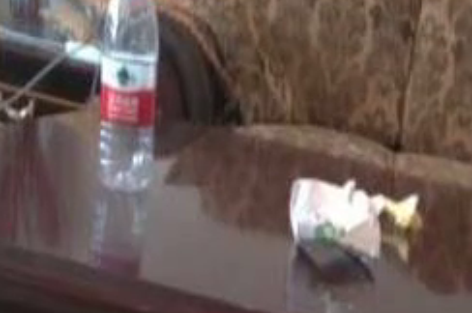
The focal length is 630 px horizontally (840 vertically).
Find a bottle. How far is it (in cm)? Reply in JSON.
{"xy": [130, 26], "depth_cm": 73.1}
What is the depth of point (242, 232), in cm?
69.8
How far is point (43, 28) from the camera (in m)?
2.352
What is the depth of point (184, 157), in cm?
97.6
